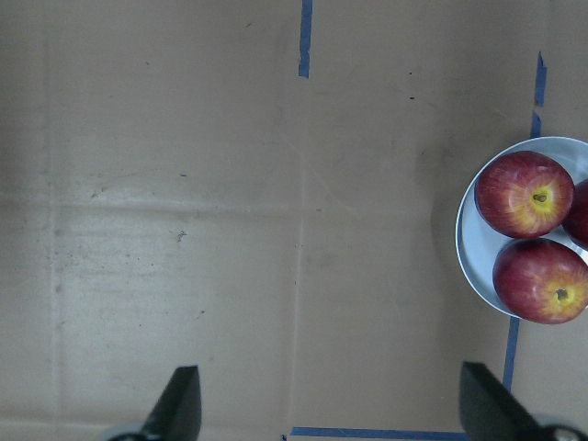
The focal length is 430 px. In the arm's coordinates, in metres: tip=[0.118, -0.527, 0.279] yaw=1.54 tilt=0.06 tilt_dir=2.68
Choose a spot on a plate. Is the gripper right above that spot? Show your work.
Plate: pixel (479, 243)
Going straight down, the gripper lands at: (303, 264)
Error right in the picture ≈ 0.176 m
Error up in the picture ≈ 0.019 m
Picture right, in the arm's axes = (cos(yaw), sin(yaw)) = (cos(1.54), sin(1.54)) = (0.031, 1.000)
Picture up, in the arm's axes = (-sin(yaw), cos(yaw)) = (-1.000, 0.031)
Move = error right * picture right + error up * picture up = 0.176 * (0.031, 1.000) + 0.019 * (-1.000, 0.031) = (-0.014, 0.177) m
Target = tip + move = (0.118, -0.527) + (-0.014, 0.177) = (0.104, -0.350) m
Distance to move = sqrt((-0.014)^2 + 0.177^2) = 0.178 m
Lined up (within 0.02 m)? 0.178 >= 0.02, so no
